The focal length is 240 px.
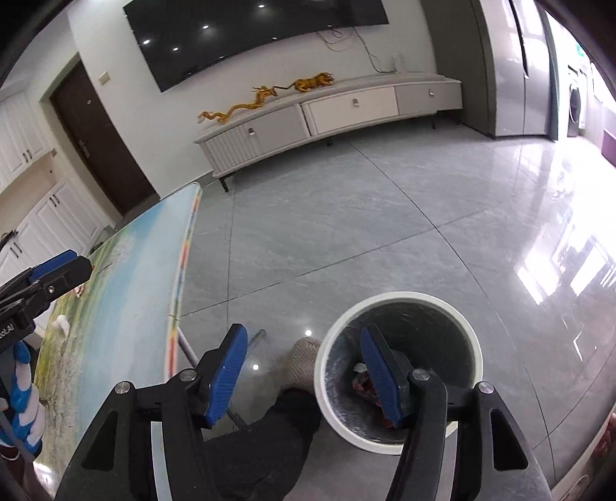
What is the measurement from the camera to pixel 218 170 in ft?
4.25

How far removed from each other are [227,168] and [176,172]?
55.2cm

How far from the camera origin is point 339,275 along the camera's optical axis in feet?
2.48

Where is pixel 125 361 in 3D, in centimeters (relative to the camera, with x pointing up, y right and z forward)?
(-9.8, -18.9, 18.4)

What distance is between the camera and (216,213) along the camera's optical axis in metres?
1.27

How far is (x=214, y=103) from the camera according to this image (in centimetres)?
119.9

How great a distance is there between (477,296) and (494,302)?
6.2cm

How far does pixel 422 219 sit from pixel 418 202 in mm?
108

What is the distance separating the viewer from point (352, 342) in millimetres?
398

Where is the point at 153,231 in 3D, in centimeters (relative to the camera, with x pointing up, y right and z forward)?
(6.3, -25.5, 33.9)

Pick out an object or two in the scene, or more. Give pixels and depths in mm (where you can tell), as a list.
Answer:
- table (127, 289): 261 mm
- bin (397, 297): 364 mm
- tissue (62, 324)

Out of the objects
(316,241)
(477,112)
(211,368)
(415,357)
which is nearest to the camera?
(211,368)

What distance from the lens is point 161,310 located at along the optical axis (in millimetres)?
212

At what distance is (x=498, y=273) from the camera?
0.57m

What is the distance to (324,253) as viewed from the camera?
0.84m

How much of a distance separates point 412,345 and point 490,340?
0.30 meters

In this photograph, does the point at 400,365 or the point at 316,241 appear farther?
the point at 316,241

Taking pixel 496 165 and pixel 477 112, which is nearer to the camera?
pixel 496 165
